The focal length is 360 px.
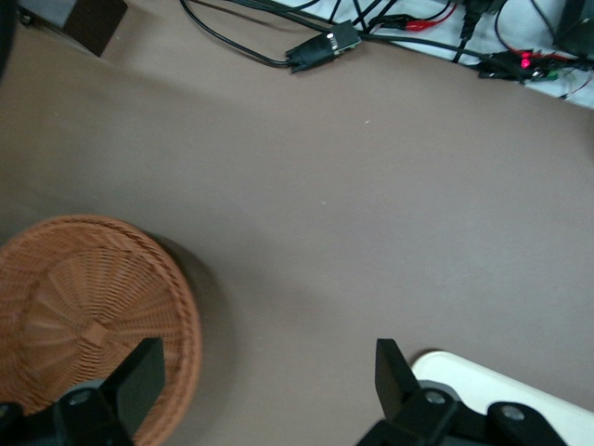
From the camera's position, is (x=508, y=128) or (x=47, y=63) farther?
(x=47, y=63)

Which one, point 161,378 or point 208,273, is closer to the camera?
point 161,378

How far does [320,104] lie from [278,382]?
13.71 inches

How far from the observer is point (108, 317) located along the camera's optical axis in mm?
446

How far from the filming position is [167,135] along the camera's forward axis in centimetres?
46.9

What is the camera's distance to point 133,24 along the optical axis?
483 millimetres

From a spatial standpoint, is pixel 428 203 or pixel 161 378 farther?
pixel 428 203

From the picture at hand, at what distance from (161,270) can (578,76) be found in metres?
0.535

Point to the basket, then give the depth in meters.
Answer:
(84, 316), 0.450 meters

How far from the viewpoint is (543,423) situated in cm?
9.3

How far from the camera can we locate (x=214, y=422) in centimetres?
44.5

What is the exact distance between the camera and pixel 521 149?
1.397ft

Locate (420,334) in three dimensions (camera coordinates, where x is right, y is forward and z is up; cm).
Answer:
(14.4, 42.6, -12.7)

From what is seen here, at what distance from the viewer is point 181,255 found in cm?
45.9

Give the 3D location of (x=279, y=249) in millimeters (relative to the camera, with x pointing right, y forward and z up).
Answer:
(-25, 448, -27)

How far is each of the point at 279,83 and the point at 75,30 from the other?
25.4 cm

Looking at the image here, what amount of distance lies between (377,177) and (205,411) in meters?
0.359

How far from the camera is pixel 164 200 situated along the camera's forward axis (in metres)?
0.465

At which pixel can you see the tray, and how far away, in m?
(520, 386), 0.408 m
